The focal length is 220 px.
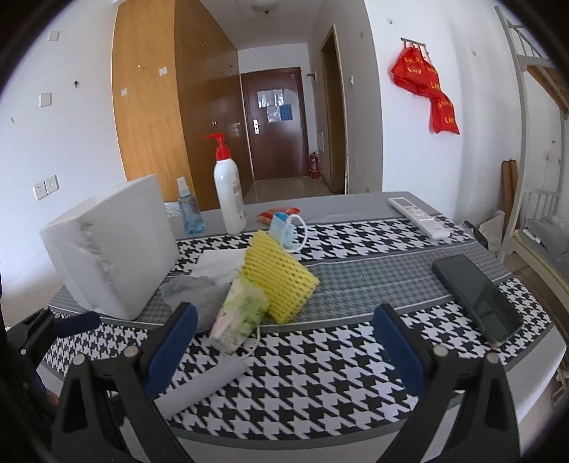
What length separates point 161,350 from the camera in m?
0.069

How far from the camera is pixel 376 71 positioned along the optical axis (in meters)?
0.942

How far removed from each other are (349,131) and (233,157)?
146.6cm

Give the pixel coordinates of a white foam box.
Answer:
(110,246)

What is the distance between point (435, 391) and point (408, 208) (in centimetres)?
44.4

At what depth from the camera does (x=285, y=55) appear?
2.720 m

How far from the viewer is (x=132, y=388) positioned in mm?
45

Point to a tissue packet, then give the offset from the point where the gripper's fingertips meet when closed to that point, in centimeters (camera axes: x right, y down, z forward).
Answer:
(238, 317), offset (-4.6, 3.7, 7.3)

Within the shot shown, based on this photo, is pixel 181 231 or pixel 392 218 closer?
pixel 392 218

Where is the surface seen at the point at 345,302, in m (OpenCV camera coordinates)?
(0.071, 0.071, 0.244)

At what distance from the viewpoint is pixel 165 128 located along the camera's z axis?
1.169 metres

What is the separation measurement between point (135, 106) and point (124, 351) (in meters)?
1.739

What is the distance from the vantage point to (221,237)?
0.429m

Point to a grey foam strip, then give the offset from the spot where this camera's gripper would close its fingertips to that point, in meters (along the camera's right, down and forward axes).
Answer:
(203, 386), offset (-0.075, 0.094, 0.026)

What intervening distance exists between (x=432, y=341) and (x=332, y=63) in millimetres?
2937

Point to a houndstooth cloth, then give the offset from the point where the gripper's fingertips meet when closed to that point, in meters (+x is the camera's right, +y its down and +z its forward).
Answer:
(320,374), offset (0.031, 0.083, 0.041)

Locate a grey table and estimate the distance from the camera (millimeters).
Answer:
[356,203], 504 millimeters

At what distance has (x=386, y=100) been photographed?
101.1 centimetres

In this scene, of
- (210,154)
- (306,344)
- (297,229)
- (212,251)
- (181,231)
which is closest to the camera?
(306,344)

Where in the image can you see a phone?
[477, 296]

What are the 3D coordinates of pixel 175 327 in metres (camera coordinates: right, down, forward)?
(-0.049, 0.038, 0.083)

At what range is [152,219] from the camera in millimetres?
293
